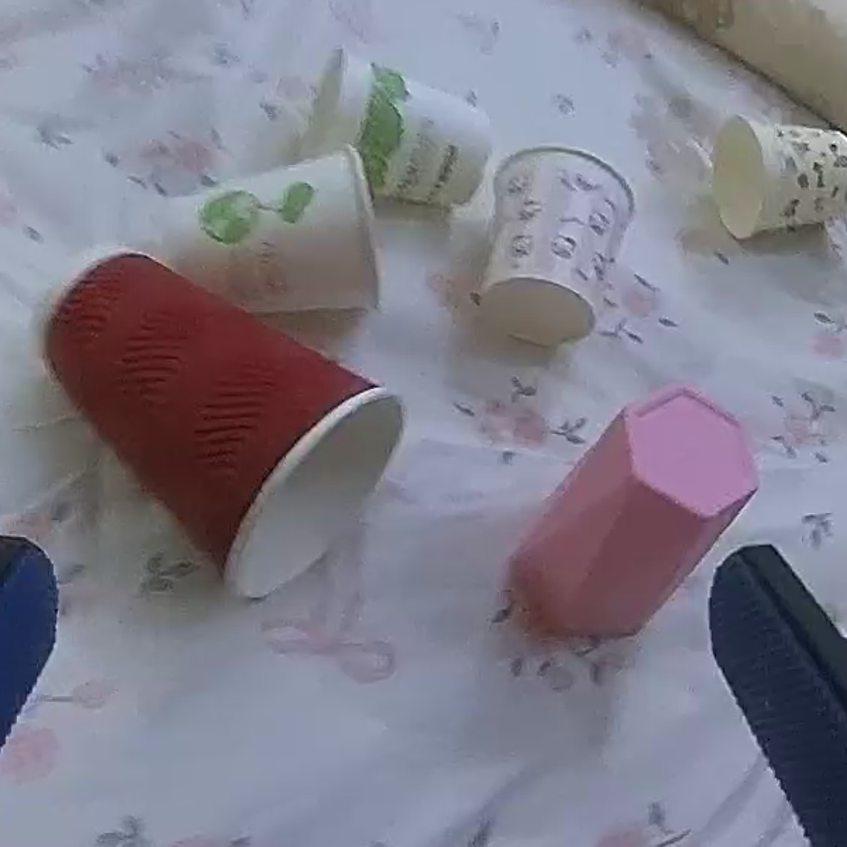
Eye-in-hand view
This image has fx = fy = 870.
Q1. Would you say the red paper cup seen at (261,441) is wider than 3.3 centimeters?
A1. Yes.

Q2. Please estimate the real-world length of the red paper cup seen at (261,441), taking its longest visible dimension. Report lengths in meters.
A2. 0.137 meters.

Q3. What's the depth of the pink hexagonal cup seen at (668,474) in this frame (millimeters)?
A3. 259 millimeters.

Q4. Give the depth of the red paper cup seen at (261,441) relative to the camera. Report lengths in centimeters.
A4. 25.7 centimeters.

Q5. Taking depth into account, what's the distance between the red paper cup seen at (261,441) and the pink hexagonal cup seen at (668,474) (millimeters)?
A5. 127 millimeters.

